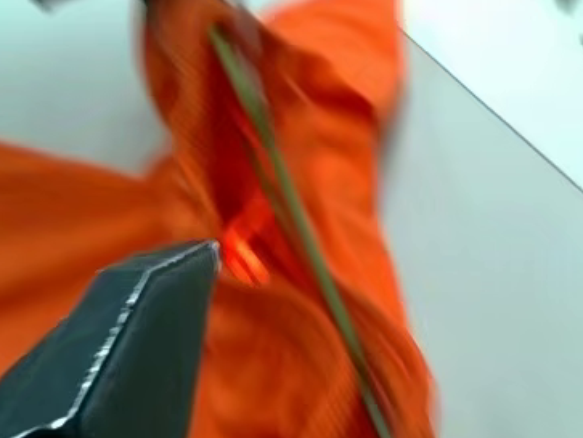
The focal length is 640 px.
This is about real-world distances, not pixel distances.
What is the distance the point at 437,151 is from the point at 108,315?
33.0cm

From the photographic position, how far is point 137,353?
0.231ft

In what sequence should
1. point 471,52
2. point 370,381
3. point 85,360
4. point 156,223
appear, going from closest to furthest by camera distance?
point 85,360, point 370,381, point 156,223, point 471,52

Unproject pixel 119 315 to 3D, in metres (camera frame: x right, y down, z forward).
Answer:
(-0.019, 0.010, 0.072)

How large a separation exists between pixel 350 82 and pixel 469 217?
0.099 metres

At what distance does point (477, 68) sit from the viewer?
43.2 centimetres

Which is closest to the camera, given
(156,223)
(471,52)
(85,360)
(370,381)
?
(85,360)

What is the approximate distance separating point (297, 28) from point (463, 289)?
0.179 metres

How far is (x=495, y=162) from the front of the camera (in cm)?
37.5

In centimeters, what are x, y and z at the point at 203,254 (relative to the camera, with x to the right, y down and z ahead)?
(-1.3, 0.5, 9.9)

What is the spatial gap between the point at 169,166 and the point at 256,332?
0.118 m

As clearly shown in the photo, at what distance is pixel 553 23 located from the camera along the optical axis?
1.540ft

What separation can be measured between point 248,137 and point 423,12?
0.249 meters

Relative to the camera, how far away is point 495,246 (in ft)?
1.097

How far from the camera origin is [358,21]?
0.392m

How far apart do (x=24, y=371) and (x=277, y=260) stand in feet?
0.656

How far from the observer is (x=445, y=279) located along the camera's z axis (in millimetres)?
320

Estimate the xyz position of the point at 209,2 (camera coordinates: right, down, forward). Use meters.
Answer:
(-0.035, -0.094, 0.280)

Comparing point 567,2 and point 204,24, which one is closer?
point 204,24

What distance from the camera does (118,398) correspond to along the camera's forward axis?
0.066 m

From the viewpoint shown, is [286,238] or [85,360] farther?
[286,238]

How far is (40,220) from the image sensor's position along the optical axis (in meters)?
0.321

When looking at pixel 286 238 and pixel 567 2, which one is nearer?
pixel 286 238
